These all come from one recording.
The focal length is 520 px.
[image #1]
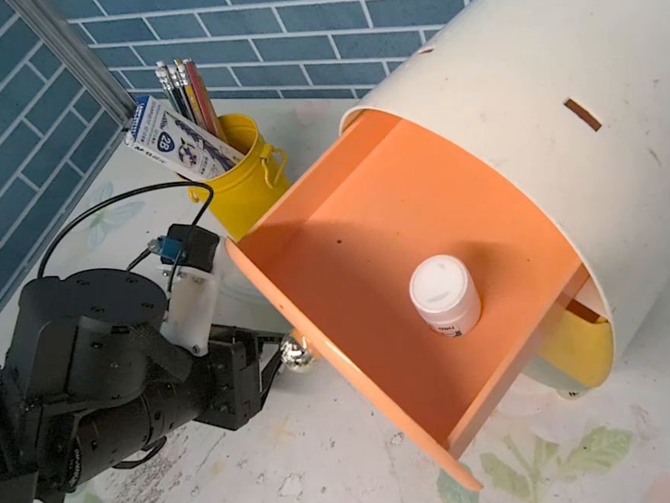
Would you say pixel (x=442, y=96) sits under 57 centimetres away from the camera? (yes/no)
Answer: yes
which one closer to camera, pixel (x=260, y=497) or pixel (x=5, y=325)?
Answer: pixel (x=260, y=497)
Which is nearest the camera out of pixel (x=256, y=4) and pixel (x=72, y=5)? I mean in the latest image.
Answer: pixel (x=256, y=4)
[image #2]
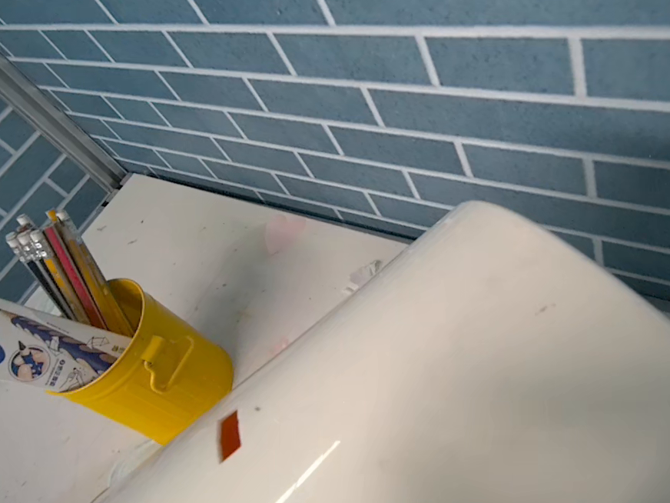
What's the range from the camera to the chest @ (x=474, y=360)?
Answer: 13 centimetres
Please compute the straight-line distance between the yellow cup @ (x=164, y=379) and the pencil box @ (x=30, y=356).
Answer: 9 centimetres
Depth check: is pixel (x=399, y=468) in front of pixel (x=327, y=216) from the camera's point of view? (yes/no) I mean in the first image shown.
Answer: no
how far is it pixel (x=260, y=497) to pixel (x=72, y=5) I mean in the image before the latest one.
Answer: 69 centimetres
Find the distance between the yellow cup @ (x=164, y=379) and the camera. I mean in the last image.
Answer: 43 centimetres
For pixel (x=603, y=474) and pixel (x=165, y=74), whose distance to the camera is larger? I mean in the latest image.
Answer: pixel (x=165, y=74)
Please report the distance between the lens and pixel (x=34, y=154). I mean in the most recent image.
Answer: 77 centimetres
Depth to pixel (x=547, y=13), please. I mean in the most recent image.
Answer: 24 centimetres
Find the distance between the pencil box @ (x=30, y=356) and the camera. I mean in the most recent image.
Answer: 40 centimetres
